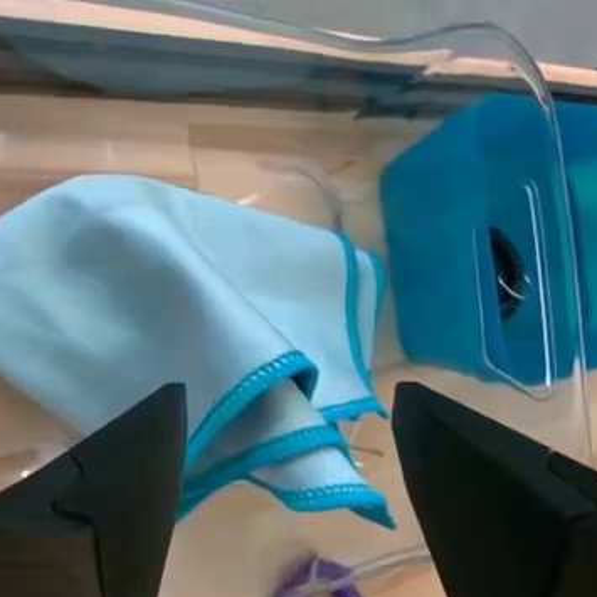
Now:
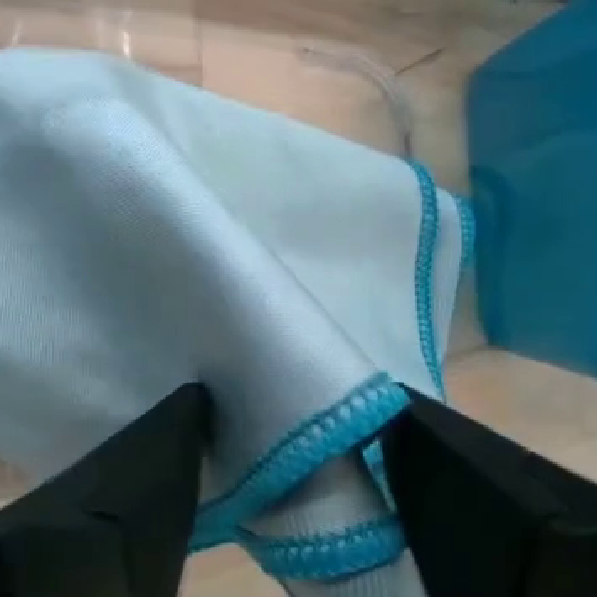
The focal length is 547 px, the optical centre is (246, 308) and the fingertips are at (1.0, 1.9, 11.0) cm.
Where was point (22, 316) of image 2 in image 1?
[98, 333]
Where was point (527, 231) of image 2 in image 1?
[421, 276]
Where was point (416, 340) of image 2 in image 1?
[348, 352]
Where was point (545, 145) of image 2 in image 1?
[426, 219]
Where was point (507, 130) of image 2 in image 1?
[405, 209]
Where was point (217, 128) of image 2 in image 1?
[208, 216]
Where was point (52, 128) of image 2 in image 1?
[110, 221]
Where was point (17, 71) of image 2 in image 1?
[89, 188]
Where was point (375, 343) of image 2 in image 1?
[318, 352]
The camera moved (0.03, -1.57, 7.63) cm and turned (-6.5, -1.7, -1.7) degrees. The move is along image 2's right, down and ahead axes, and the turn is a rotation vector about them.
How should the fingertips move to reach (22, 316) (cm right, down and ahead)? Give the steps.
Same point in image 1: (98, 333)
Lens distortion: small
Corrected for the turn = (98, 333) rotated by (6.5, 1.7, 1.7) degrees = (115, 267)
Parallax in x = 115 - 22 = 93 px
Pixels from centre = 115 - 246 = -131 px
Depth = (focal length · move right - pixels from centre · move ahead) / parallax = (547 · 0.03 - (-131) · 7.63) / 93 = (16.41 - (-999.53)) / 93 = 1015.94 / 93 = 10.9 cm
Right of the camera = (x - centre x) · depth / focal length = (22 - 246) · 10.9 / 547 = -4.5 cm
Down from the camera = (y - centre y) · depth / focal length = (316 - 308) · 10.9 / 547 = 0.2 cm
Offset = (right, down, depth) - fingertips = (-4.5, 0.2, 10.9) - (1.0, 1.9, 11.0) = (-5.5, -1.7, -0.1) cm
Is that point where the fingertips would close? no
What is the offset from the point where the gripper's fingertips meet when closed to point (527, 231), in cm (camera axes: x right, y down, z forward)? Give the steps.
Same point in image 1: (421, 276)
Lens distortion: small
Corrected for the turn = (421, 276) rotated by (6.5, 1.7, 1.7) degrees = (443, 218)
Parallax in x = 443 - 527 = -84 px
Pixels from centre = 443 - 246 = 197 px
Depth = (focal length · move right - pixels from centre · move ahead) / parallax = (547 · 0.03 - 197 · 7.63) / (-84) = (16.41 - 1503.11) / (-84) = -1486.7 / (-84) = 17.7 cm
Right of the camera = (x - centre x) · depth / focal length = (527 - 246) · 17.7 / 547 = 9.1 cm
Down from the camera = (y - centre y) · depth / focal length = (231 - 308) · 17.7 / 547 = -2.5 cm
Offset = (right, down, depth) - fingertips = (9.1, -2.5, 17.7) - (1.0, 1.9, 11.0) = (8.1, -4.4, 6.7) cm
Is that point where the fingertips would close? no
